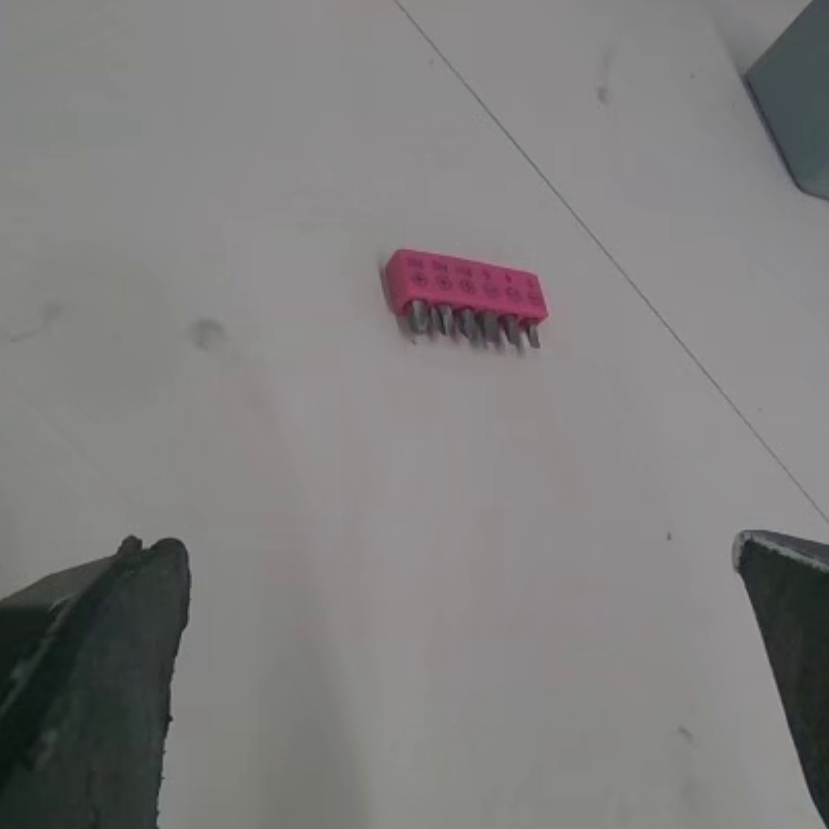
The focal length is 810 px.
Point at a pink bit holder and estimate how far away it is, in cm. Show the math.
Pixel: (444, 293)
Edges: (460, 332), (471, 263)
Size in pixels = √((471 − 460)² + (332 − 263)²) = 70 px
Physical size ≈ 2.0 cm
Distance from the camera = focal length × physical size / size in pixels = 810 × 2.0 / 70 = 23.1 cm
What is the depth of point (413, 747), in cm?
15.9
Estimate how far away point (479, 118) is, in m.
0.271
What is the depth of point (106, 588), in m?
0.076
